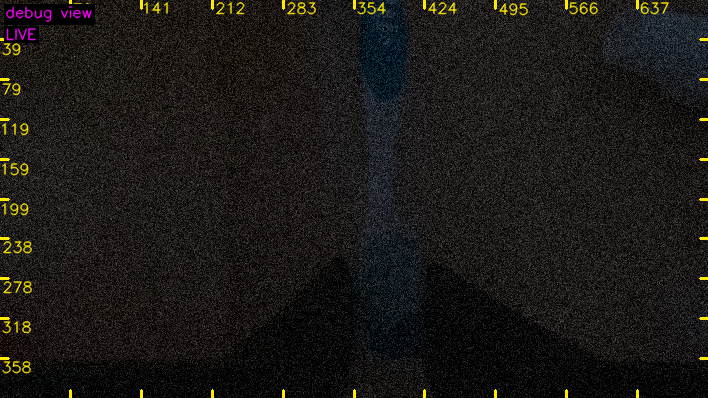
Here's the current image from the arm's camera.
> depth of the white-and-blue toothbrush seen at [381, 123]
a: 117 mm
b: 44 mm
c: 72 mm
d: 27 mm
a: 117 mm
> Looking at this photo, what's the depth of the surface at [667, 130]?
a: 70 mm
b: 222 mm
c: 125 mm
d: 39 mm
c: 125 mm
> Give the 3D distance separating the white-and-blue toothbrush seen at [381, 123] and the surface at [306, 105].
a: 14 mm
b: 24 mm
b: 24 mm
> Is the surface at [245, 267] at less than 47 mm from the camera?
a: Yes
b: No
b: No
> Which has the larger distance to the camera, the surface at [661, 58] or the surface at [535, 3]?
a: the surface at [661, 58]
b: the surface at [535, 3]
b: the surface at [535, 3]
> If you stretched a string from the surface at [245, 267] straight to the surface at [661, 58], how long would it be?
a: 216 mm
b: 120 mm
b: 120 mm
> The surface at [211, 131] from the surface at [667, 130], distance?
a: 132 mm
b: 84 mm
a: 132 mm
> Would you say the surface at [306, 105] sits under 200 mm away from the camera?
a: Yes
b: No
a: Yes
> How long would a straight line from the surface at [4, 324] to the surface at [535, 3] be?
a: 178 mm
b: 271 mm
a: 178 mm
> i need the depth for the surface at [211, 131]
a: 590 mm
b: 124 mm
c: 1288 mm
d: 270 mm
b: 124 mm
